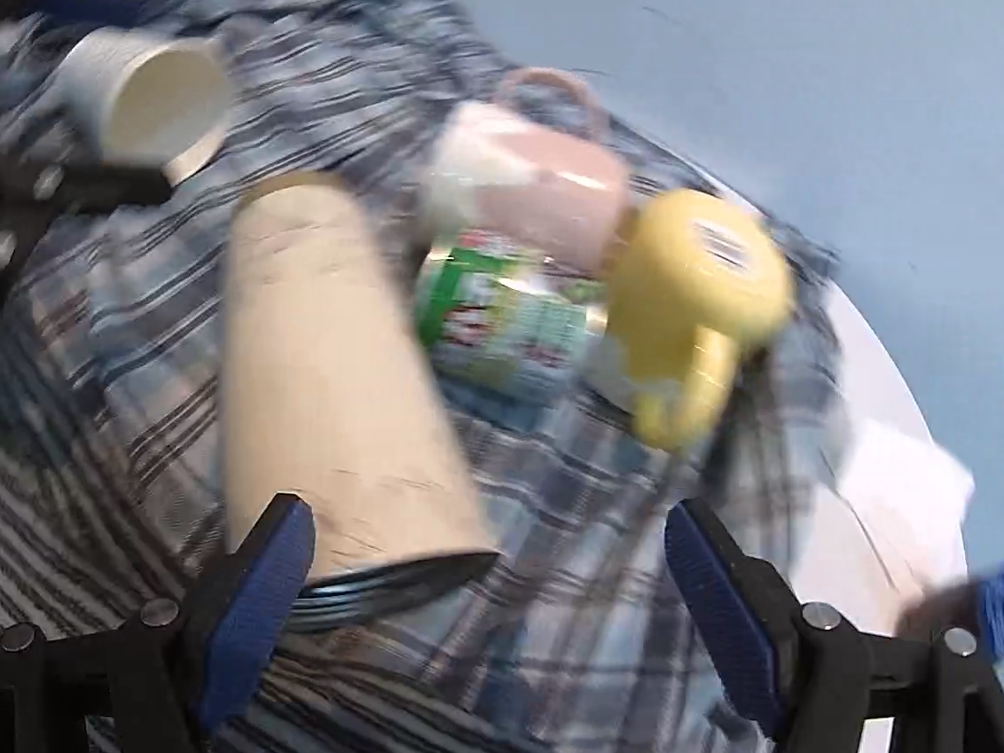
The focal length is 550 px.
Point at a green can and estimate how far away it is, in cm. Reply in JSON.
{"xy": [509, 323], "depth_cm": 20.9}
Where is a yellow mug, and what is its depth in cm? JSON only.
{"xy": [701, 283], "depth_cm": 21.1}
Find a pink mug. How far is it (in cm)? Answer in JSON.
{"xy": [553, 191], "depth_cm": 23.9}
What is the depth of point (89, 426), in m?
0.19
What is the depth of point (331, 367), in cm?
15.5
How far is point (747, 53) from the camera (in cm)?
37.2
